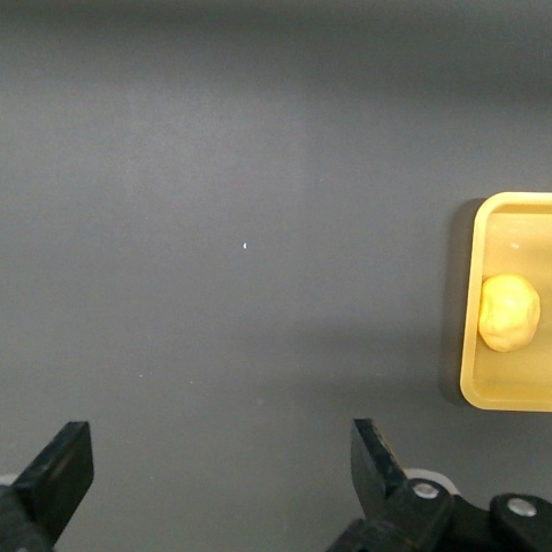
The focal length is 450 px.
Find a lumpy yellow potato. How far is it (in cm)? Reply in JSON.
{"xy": [508, 298], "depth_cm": 51.4}
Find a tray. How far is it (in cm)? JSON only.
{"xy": [550, 238], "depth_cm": 53.8}
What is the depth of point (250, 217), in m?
0.553
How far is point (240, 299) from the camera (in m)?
0.565
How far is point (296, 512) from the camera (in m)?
0.596
